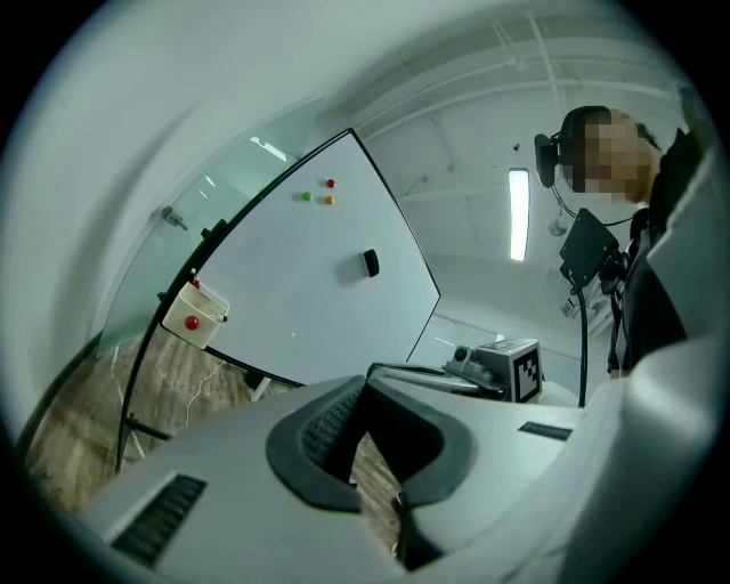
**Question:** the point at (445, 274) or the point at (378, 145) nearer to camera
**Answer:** The point at (378, 145), I think.

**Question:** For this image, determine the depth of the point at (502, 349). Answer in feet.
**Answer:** The camera is 0.5 feet from the point at (502, 349).

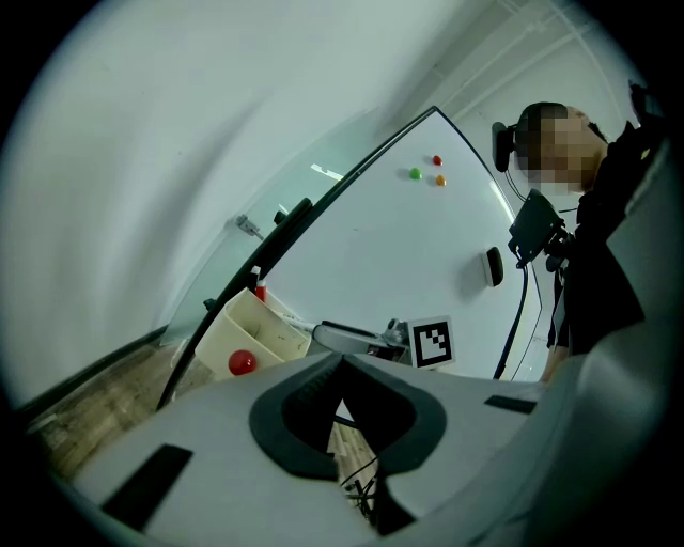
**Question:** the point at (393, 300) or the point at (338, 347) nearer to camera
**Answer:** The point at (338, 347), I think.

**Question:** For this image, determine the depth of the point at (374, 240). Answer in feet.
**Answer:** The camera is 1.0 feet from the point at (374, 240).

